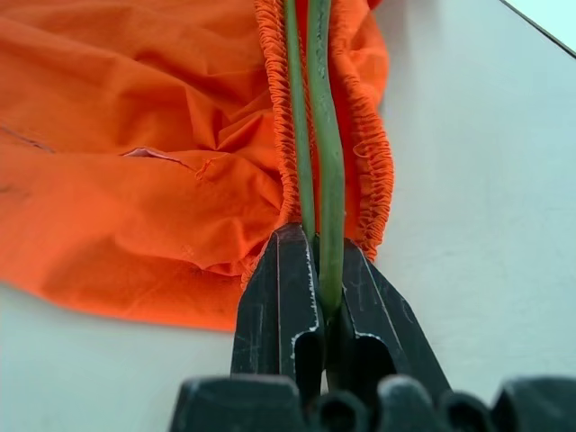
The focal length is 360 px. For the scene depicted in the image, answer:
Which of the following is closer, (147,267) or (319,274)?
(319,274)

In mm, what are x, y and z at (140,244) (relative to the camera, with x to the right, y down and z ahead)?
(-48, 10, 120)

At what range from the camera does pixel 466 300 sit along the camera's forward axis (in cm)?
14.6

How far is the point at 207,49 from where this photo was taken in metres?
0.155

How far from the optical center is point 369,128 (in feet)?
0.312

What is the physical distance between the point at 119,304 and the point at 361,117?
0.325 ft

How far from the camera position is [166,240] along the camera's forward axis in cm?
11.9

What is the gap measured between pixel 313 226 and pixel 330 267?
1.8cm

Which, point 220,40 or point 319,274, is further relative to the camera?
point 220,40

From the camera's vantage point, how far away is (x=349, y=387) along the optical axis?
0.064m

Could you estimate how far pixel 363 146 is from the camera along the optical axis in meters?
0.095

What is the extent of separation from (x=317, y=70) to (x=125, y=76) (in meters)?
0.108

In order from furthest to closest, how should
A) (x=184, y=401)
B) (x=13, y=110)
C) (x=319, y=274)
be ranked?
(x=13, y=110) → (x=319, y=274) → (x=184, y=401)

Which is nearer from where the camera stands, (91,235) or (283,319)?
(283,319)

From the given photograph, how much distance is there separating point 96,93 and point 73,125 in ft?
0.058

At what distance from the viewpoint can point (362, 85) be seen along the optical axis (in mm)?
97

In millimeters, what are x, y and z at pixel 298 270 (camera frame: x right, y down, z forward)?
(3, 11, 69)

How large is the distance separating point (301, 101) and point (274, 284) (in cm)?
4.8

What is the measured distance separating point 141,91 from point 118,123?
0.017 meters

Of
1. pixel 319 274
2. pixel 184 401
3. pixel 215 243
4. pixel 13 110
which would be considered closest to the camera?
pixel 184 401

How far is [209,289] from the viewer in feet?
0.392

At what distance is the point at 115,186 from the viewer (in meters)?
0.127

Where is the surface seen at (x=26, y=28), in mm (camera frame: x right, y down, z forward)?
(-126, -92, 172)
